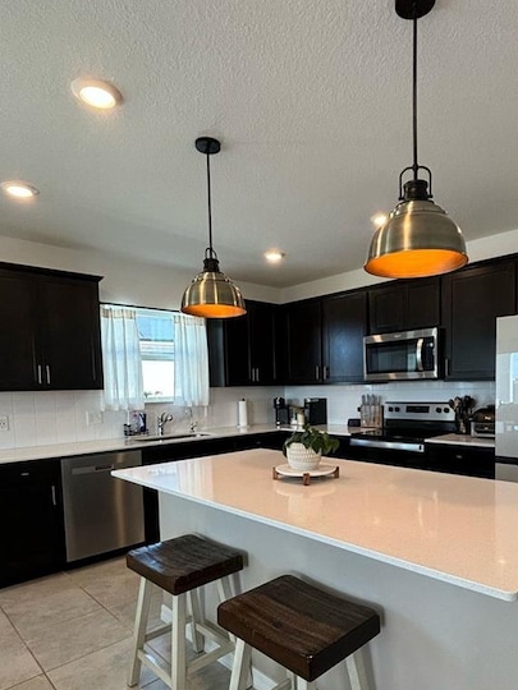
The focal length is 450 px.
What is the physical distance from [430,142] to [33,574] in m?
3.81

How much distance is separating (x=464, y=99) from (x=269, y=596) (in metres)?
2.17

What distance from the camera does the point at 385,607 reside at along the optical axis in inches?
54.3

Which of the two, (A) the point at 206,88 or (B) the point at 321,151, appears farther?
(B) the point at 321,151

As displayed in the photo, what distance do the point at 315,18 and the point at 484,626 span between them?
6.47 ft

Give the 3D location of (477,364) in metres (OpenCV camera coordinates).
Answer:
(1.77, 0.18, 3.44)

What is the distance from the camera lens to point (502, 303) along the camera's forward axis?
333 cm

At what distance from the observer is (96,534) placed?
11.6 ft

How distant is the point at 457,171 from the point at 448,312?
1.34 meters

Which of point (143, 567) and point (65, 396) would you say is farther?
point (65, 396)

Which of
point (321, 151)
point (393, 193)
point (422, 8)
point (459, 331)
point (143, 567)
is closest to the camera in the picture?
point (422, 8)

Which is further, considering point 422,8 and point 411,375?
point 411,375

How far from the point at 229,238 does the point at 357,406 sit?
7.20 feet

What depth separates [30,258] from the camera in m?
4.05

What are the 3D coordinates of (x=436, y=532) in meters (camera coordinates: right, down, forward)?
(0.54, 0.57, 1.24)

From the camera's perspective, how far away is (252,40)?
5.74ft

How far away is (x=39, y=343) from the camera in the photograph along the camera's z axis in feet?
12.3

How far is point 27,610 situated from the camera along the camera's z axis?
9.28 feet

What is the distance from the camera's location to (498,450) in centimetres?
285

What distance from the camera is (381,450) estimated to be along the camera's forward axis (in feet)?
12.4

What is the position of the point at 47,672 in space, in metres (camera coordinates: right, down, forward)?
(-1.06, 1.66, 2.14)

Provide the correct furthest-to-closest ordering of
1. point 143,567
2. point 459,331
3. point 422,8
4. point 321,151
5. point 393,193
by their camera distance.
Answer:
point 459,331 > point 393,193 > point 321,151 > point 143,567 > point 422,8

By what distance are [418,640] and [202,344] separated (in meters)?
3.91
